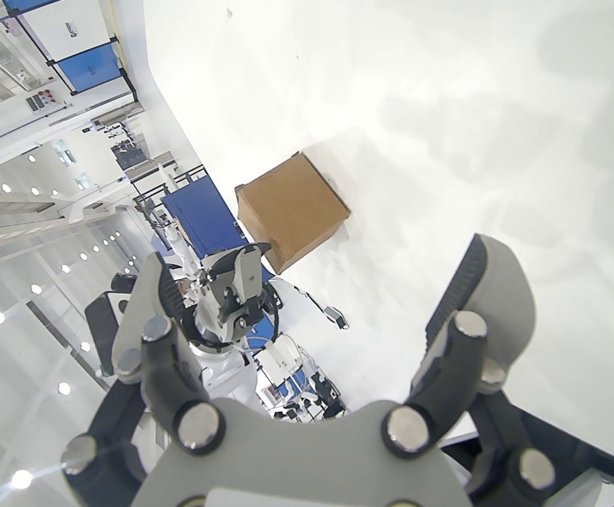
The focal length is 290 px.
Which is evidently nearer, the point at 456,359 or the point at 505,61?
the point at 456,359

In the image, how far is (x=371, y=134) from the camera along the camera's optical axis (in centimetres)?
20.5

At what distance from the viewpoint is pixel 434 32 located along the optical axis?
132mm

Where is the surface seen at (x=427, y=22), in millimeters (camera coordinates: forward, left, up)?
(131, -61, 115)

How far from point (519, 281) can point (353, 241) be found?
234mm

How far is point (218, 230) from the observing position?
1.389 meters

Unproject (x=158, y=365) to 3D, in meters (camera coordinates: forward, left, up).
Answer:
(0.071, 0.036, -0.028)

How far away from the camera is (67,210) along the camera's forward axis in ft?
17.726

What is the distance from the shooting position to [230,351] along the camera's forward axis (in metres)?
0.355

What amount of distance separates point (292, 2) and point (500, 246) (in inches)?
8.56

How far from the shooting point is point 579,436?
207 mm

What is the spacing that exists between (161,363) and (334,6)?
0.214 m

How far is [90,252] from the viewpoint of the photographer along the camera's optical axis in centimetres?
578.4

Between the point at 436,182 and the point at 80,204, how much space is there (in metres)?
7.106

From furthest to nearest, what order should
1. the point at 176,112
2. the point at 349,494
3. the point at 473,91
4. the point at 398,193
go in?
the point at 176,112 > the point at 398,193 > the point at 473,91 > the point at 349,494

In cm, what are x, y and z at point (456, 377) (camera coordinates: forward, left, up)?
(6.7, -3.5, -2.9)

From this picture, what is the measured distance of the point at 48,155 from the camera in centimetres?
496.8

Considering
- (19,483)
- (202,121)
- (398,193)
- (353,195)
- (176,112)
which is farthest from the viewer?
(19,483)

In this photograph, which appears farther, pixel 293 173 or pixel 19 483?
pixel 19 483

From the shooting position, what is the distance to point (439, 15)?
0.125 meters

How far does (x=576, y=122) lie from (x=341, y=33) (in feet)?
0.462

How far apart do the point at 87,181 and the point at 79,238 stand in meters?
1.218

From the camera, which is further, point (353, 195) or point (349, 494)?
point (353, 195)
